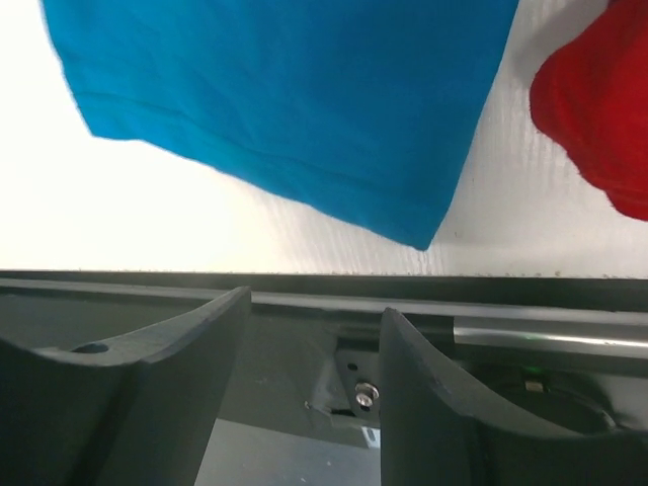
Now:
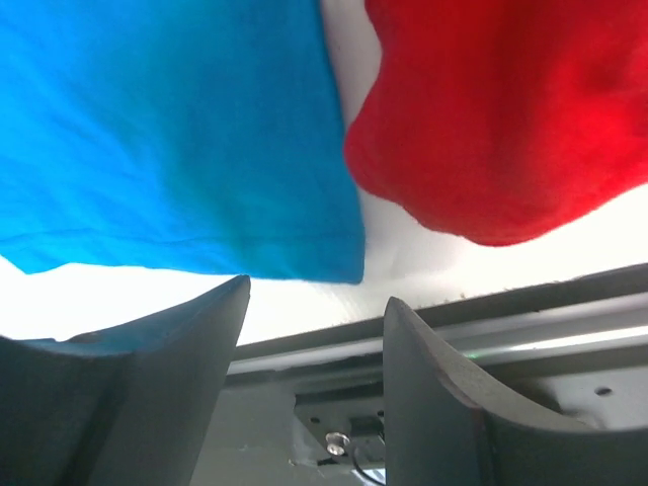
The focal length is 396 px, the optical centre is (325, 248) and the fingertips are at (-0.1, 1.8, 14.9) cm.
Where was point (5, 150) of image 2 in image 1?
out of view
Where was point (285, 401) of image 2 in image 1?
[326, 342]
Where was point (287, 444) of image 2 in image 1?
[309, 386]
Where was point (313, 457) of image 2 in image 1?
[330, 404]
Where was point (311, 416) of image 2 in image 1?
[349, 362]
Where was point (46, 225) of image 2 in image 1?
[137, 93]
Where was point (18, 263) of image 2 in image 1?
[89, 120]
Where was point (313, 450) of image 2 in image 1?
[333, 397]
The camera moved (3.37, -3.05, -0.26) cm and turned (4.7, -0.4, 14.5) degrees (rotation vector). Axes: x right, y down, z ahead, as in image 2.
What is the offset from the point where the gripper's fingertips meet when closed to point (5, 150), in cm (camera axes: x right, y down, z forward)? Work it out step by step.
Same point in image 1: out of view, so can't triangulate
Depth ≈ 14.6 cm
Right of the camera = (x - centre x) * depth / focal length = (5 - 325) * 14.6 / 396 = -11.8 cm
Down from the camera = (y - centre y) * depth / focal length = (150 - 248) * 14.6 / 396 = -3.6 cm
From the fingertips = (right, down, depth) - fingertips = (-11.8, -3.6, 14.6) - (-0.1, 1.8, 14.9) = (-11.7, -5.4, -0.3) cm
Between the fingers? no
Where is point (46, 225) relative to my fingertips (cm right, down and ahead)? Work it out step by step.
Same point in image 1: (137, 93)
Lens distortion: small
Corrected for the turn = (137, 93) rotated by (-4.7, 0.4, -14.5) degrees = (117, 179)
Shift in x = 117 - 46 = 71 px
Pixels from centre = 117 - 325 = -208 px
Depth = (focal length * move right - pixels from centre * move ahead) / shift = (396 * 3.37 - (-208) * (-0.26)) / 71 = (1334.52 - 54.08) / 71 = 1280.44 / 71 = 18.0 cm
Right of the camera = (x - centre x) * depth / focal length = (46 - 325) * 18.0 / 396 = -12.7 cm
Down from the camera = (y - centre y) * depth / focal length = (225 - 248) * 18.0 / 396 = -1.0 cm
From the fingertips = (right, down, depth) - fingertips = (-12.7, -1.0, 18.0) - (-0.1, 1.8, 14.9) = (-12.6, -2.8, 3.1) cm
Between the fingers? no
